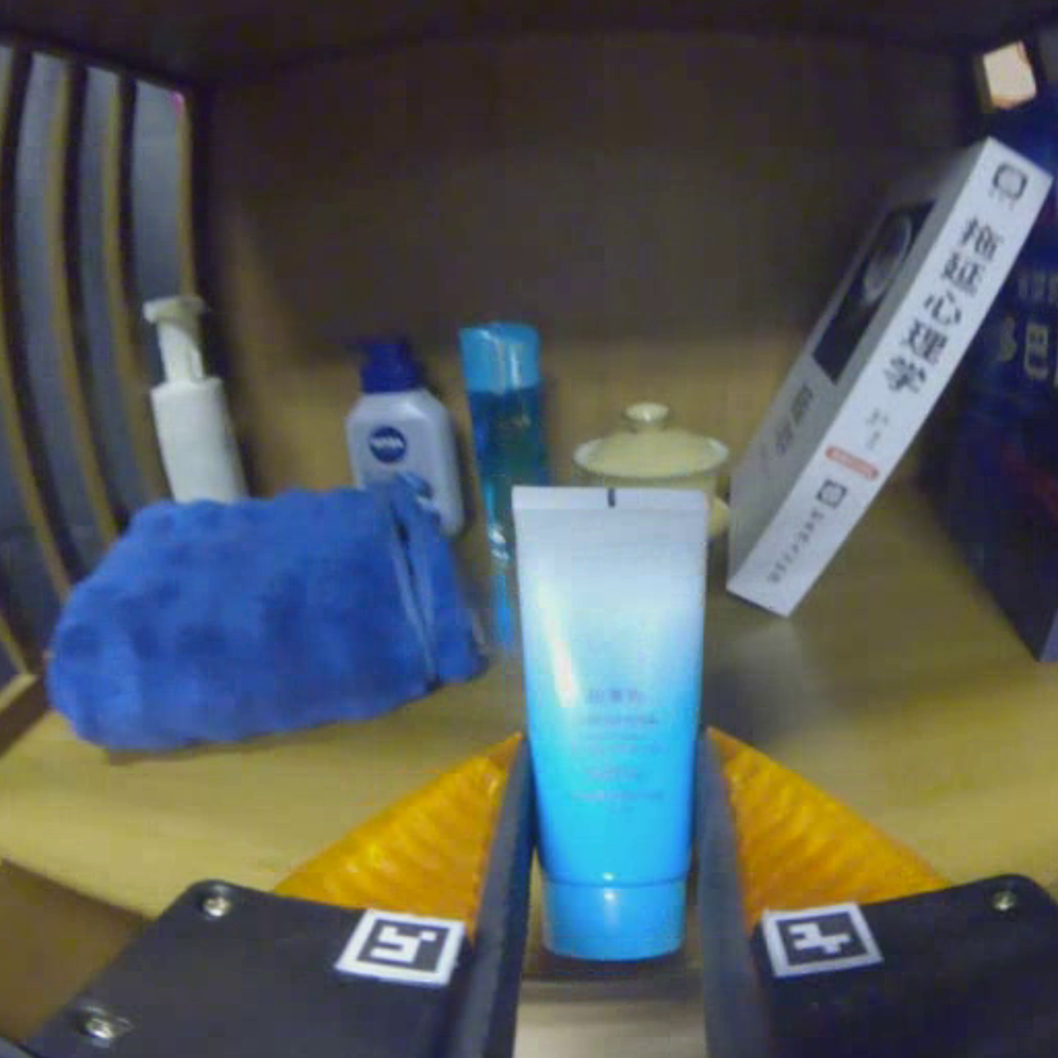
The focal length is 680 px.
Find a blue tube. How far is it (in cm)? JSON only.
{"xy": [609, 708], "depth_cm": 12.3}
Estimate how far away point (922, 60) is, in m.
0.345
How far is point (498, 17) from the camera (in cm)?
31.2
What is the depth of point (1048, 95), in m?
0.188
